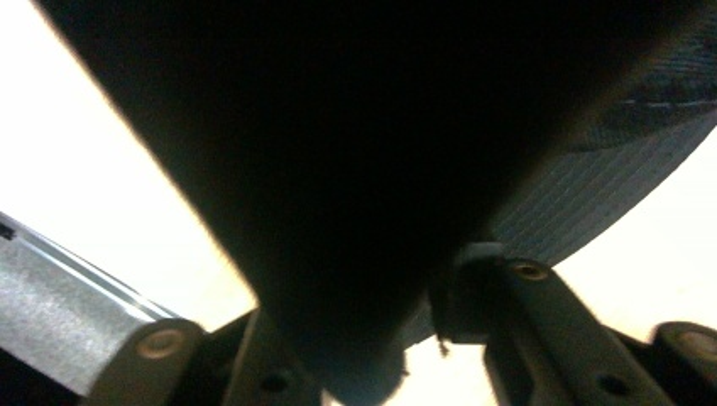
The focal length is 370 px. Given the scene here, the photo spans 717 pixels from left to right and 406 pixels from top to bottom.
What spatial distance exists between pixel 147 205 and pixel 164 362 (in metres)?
0.154

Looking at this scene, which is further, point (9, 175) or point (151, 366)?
point (9, 175)

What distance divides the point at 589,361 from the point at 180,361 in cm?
6.0

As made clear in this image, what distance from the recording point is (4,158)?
0.182m

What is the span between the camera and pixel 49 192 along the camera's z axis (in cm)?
18.7

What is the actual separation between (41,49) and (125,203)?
7.7 cm

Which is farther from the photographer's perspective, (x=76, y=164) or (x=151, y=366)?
(x=76, y=164)

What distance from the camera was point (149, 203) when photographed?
0.185 metres

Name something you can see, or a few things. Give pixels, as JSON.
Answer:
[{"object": "dark fabric", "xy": [354, 151]}, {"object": "metal rail", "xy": [92, 276]}]

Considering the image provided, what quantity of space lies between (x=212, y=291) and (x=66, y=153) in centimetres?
9.9

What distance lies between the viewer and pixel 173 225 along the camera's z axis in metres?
0.189

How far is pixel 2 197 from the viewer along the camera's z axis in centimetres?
19.0

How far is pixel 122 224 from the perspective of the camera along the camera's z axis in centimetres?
18.9

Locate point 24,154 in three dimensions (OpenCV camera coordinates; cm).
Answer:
(-16.6, -2.4, 18.1)

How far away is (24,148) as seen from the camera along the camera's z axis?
0.180 meters

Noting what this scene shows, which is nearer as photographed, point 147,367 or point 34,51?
point 147,367

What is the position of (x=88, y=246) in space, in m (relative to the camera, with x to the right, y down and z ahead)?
(-0.145, 0.023, 0.195)

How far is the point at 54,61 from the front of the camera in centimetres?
16.7
